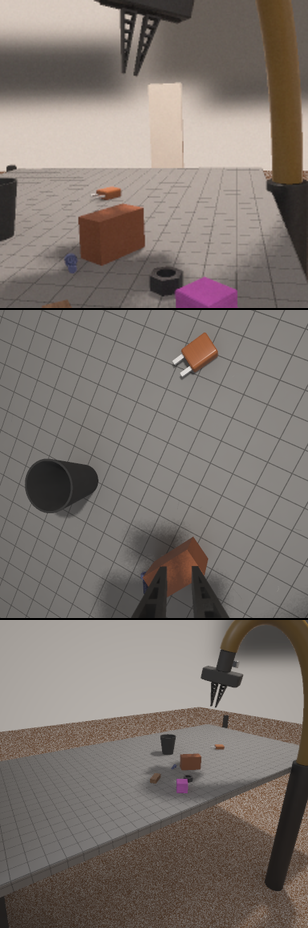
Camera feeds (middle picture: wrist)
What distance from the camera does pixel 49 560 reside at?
475mm

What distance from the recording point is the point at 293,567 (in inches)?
13.73

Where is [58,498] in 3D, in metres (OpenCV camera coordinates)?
(-0.148, 0.055, 0.409)

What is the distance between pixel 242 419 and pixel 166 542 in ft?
0.745

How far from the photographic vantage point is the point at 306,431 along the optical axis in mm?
338

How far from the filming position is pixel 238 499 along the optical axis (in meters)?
0.369

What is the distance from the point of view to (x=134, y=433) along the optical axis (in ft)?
1.365

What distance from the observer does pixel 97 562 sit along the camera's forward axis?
1.462ft

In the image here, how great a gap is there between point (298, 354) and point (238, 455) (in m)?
0.163

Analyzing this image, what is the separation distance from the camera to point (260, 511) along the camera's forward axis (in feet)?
1.182

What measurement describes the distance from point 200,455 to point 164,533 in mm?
139

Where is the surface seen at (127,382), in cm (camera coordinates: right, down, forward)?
(-4.2, -13.1, 41.7)

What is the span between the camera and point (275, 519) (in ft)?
1.163

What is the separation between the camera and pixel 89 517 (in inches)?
17.61

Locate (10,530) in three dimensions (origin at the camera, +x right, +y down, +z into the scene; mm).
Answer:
(-269, 125, 498)
